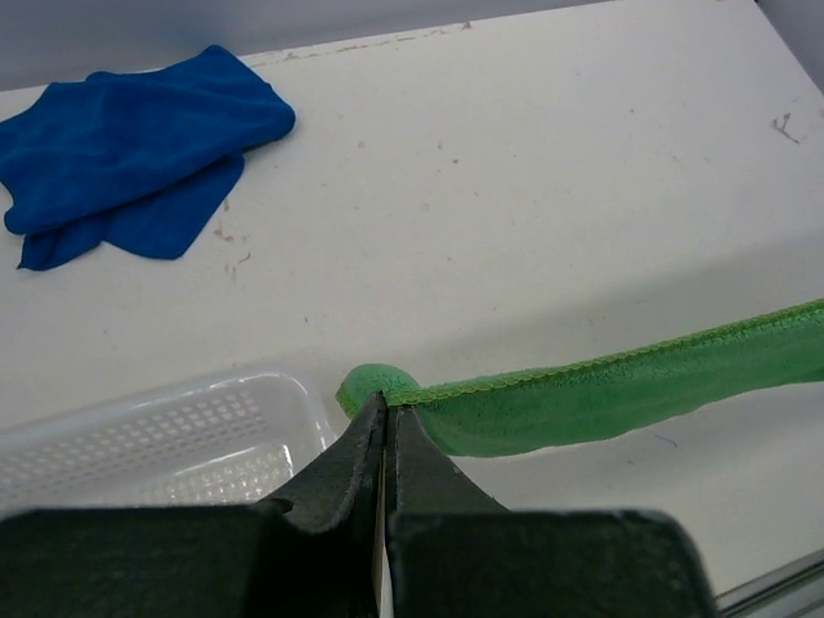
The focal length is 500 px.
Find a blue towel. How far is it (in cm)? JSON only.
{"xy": [126, 161], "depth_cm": 48.8}
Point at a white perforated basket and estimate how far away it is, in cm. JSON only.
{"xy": [222, 438], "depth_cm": 41.7}
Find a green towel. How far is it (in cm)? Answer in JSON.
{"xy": [524, 411], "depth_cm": 16.3}
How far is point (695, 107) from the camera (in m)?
0.641
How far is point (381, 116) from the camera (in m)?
0.581
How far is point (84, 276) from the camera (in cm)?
47.8
